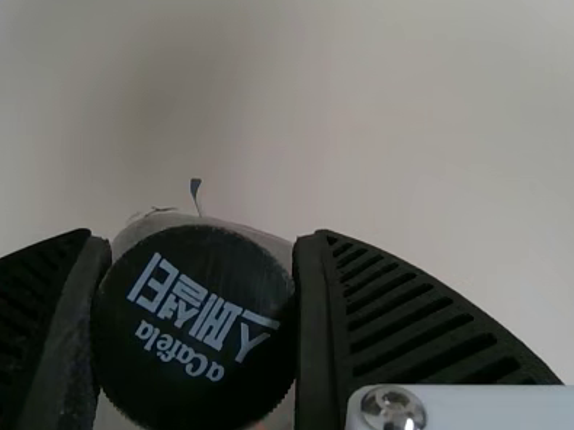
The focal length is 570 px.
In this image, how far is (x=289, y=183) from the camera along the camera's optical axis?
0.987ft

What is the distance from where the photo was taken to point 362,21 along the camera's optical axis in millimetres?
338

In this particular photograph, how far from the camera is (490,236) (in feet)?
0.99

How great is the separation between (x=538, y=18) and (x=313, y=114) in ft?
0.51

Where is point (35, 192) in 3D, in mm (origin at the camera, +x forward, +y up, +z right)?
(287, 12, -132)

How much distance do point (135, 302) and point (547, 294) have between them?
9.76 inches

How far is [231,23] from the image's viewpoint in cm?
33.0

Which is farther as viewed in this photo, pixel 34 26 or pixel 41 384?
pixel 34 26

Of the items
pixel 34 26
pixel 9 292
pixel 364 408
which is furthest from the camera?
pixel 34 26

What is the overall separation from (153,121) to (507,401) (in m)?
0.27

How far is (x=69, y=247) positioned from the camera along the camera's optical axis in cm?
11.4

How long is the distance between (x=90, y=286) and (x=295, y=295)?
0.04 m

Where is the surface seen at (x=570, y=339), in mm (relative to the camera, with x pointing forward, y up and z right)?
(287, -60, 137)

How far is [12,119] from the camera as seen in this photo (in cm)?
29.9

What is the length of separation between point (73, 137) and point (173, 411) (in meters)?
0.23

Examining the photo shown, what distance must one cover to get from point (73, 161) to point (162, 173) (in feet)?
0.16

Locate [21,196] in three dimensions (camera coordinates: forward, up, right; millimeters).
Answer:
(286, 9, -139)

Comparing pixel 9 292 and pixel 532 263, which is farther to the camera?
pixel 532 263

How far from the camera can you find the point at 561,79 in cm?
33.6

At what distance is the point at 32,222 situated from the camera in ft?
0.92

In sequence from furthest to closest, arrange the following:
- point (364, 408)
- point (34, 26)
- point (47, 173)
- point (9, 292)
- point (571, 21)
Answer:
point (571, 21), point (34, 26), point (47, 173), point (9, 292), point (364, 408)

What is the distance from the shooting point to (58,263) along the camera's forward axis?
4.22 inches
